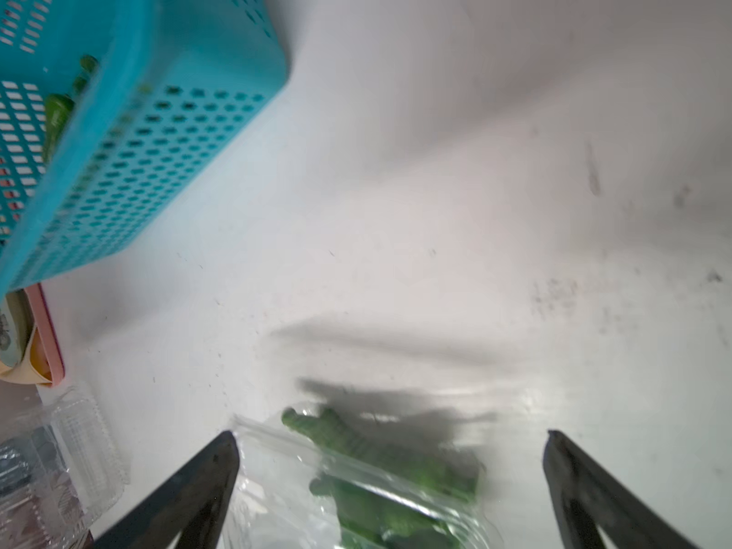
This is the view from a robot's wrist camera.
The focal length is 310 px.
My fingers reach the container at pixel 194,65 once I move 9.0 cm left, 10.4 cm up and 9.9 cm forward.
